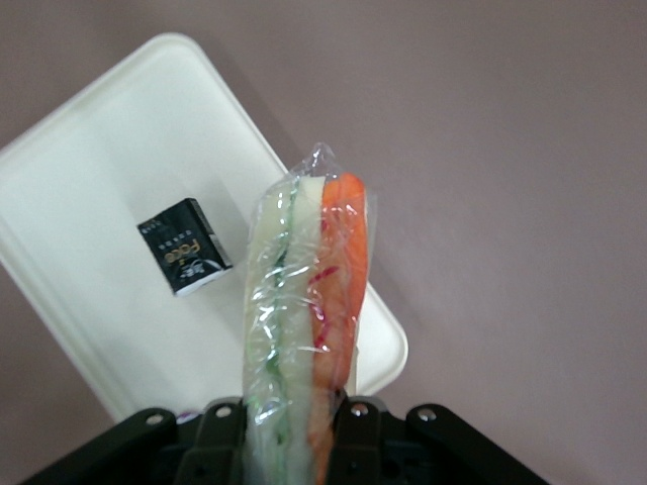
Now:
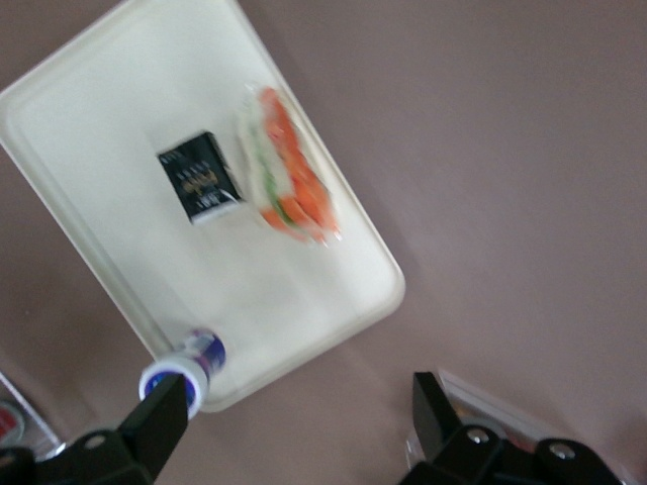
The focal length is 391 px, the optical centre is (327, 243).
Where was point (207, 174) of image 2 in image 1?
[190, 242]
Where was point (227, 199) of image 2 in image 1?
[212, 267]
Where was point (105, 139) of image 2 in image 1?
[84, 212]
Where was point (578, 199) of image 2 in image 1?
[584, 244]
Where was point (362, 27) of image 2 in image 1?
[343, 86]
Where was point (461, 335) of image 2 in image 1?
[475, 400]
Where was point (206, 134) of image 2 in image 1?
[188, 201]
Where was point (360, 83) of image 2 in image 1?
[345, 140]
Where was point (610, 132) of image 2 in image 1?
[606, 174]
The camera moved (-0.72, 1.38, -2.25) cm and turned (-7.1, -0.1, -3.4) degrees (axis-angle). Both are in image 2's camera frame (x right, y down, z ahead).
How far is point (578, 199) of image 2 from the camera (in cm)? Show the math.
Match in image 1: (584, 244)
Lens distortion: small
Without the rotation = (584, 244) rotated by (7.1, 0.1, 3.4) degrees = (587, 211)
Parallax in y = 211 - 199 = 12 px
Pixels from centre = 211 - 243 = -32 px
Depth = (focal length × move down - pixels from centre × move ahead) / parallax = (391 × 1.38 - (-32) × (-2.25)) / 12 = (539.58 - 72) / 12 = 467.58 / 12 = 39.0 cm
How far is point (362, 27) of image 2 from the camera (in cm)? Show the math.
Match in image 1: (343, 86)
Lens distortion: small
Without the rotation = (343, 86) rotated by (7.1, 0.1, 3.4) degrees = (356, 28)
Parallax in x = 356 - 362 = -6 px, too small to triangulate
Estimated depth ≈ 36.4 cm
